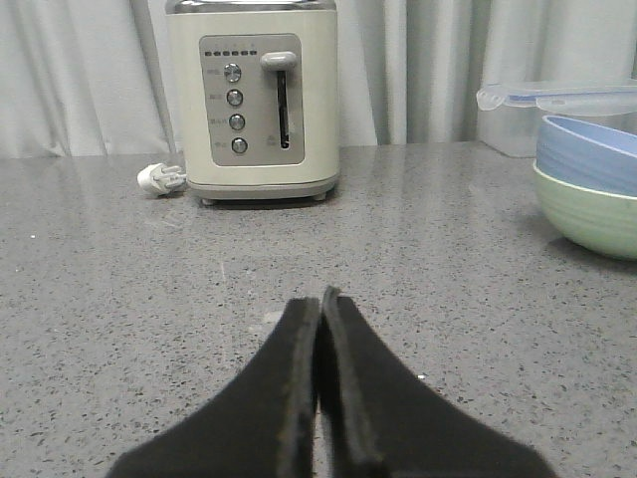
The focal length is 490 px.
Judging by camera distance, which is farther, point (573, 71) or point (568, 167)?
point (573, 71)

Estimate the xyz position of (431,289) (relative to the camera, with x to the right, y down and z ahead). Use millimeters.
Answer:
(71, 46, 309)

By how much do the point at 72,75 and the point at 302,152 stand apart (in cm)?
39.6

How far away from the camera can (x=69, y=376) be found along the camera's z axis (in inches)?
9.54

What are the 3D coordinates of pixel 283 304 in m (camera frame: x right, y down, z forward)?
(-0.022, 0.053, 0.298)

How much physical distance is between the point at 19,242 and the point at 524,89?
0.566m

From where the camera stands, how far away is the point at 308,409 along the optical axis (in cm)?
7.9

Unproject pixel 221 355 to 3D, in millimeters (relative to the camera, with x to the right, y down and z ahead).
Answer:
(-51, 72, 255)

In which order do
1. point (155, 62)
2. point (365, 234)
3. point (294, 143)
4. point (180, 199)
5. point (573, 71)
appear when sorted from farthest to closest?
point (573, 71), point (155, 62), point (180, 199), point (294, 143), point (365, 234)

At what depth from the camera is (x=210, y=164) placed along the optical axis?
0.433 metres

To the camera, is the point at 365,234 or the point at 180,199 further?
the point at 180,199

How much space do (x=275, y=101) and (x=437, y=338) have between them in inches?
9.50

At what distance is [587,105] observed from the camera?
1.804 feet

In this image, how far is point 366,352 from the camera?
0.297ft

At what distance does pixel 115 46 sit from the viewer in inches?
24.69

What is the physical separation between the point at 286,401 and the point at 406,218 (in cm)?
35.8

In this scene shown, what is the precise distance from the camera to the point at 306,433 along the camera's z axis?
0.074m

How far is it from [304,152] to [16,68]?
447 mm

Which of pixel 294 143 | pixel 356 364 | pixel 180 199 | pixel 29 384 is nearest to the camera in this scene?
pixel 356 364

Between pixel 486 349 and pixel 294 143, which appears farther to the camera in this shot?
pixel 294 143

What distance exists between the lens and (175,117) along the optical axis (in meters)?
0.655

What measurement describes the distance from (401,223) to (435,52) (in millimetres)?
360

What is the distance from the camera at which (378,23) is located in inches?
25.72
